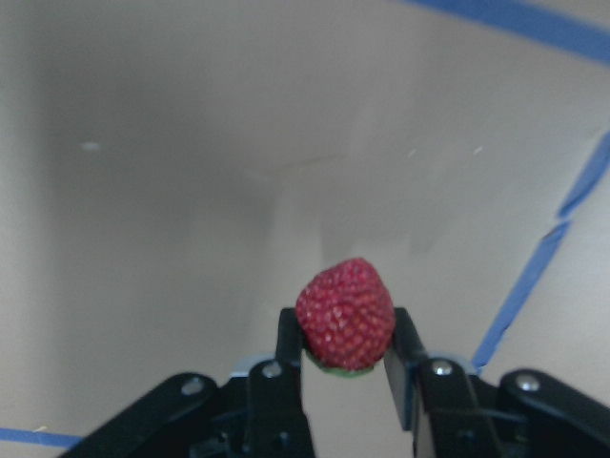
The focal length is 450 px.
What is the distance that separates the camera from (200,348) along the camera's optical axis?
0.684 ft

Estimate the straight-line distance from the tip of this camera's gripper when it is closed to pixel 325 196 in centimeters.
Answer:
5.4

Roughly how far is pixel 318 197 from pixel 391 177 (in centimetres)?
2.9

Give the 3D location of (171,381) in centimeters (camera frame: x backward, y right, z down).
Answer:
(-10.5, -3.3, 3.6)

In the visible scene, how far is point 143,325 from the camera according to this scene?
0.654ft

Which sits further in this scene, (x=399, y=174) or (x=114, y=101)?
(x=399, y=174)

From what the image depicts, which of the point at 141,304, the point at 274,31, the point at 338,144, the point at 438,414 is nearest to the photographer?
the point at 438,414

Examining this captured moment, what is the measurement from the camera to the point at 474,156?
0.563ft

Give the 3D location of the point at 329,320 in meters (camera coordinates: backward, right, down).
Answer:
(-0.136, 0.005, 0.028)

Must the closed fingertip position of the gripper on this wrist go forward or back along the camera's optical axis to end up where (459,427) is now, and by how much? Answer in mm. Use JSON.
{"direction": "back", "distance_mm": 77}

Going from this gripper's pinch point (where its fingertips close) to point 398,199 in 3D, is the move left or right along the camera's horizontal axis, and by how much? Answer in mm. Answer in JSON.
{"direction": "right", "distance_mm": 23}

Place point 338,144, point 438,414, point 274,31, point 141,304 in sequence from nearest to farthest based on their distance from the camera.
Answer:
point 438,414
point 274,31
point 338,144
point 141,304

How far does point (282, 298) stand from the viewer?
19.8 centimetres

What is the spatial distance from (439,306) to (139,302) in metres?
0.135

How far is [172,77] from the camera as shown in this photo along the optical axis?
0.149 meters

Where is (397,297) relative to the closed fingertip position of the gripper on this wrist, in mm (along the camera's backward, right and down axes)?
(-44, 27, -7)

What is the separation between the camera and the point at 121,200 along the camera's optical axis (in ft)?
0.556

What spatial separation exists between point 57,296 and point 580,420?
190 millimetres

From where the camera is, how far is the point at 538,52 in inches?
6.07

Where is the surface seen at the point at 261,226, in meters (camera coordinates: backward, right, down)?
(-0.180, -0.020, 0.000)

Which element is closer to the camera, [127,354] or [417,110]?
[417,110]

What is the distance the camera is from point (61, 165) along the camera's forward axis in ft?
0.528

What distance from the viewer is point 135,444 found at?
0.086 m

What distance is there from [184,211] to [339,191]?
6.1 centimetres

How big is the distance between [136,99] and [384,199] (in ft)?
0.321

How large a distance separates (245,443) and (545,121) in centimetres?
15.4
